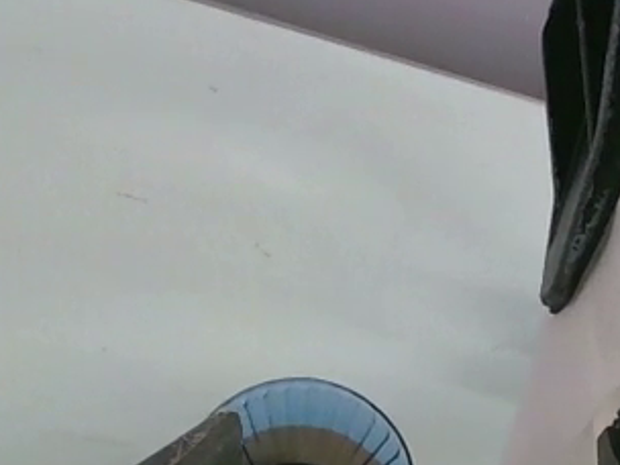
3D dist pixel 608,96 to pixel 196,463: 103 mm
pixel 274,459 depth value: 372 mm
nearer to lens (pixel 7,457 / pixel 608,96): pixel 608,96
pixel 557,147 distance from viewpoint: 195 mm
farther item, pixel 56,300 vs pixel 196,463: pixel 56,300
